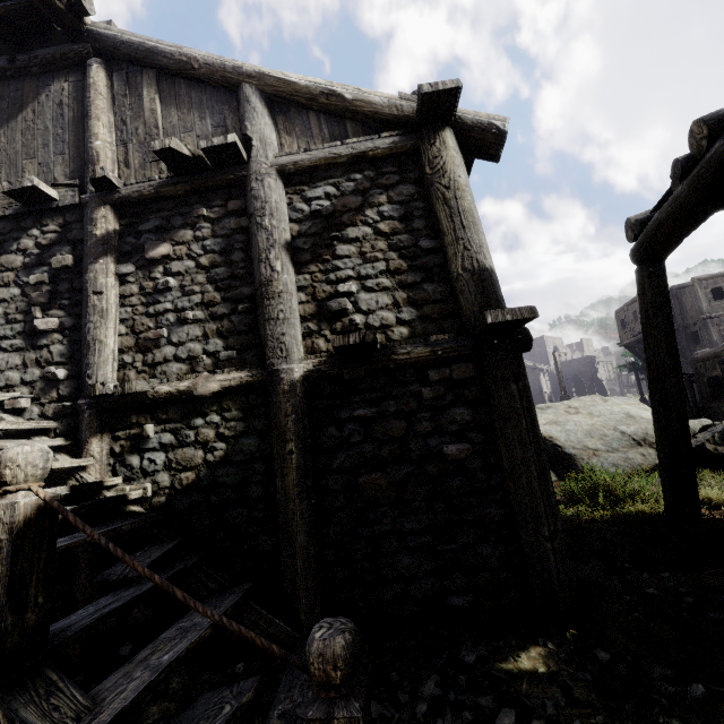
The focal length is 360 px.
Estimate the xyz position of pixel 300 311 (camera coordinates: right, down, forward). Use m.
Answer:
(-0.76, -0.62, 4.48)

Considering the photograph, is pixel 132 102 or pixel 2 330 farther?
pixel 132 102

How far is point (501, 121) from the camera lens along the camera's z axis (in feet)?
15.2

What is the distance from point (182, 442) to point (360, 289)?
2.82 metres

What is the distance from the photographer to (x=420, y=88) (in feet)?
13.9

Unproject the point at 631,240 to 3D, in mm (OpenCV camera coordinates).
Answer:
(4748, -2140, 6371)

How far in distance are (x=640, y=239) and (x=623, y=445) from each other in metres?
7.09

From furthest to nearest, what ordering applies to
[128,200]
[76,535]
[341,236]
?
[128,200] → [341,236] → [76,535]

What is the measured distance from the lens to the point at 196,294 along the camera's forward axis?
4.72 meters

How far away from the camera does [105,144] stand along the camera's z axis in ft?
17.2

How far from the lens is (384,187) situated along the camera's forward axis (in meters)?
4.77

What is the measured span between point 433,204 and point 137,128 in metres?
4.56

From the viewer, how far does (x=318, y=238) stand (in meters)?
4.69

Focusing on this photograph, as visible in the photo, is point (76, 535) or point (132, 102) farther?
point (132, 102)

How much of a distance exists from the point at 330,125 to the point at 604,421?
11621 mm

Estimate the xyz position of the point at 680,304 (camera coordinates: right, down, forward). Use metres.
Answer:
(23.77, -4.26, 27.02)

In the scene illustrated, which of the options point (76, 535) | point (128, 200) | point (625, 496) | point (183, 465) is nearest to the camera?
point (76, 535)

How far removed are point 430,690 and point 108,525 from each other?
3273 millimetres

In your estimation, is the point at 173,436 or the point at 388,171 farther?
the point at 388,171

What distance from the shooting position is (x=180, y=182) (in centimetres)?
495

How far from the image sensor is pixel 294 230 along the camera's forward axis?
15.6 feet

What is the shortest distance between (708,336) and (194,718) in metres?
33.4

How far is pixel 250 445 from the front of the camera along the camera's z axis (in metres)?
4.19
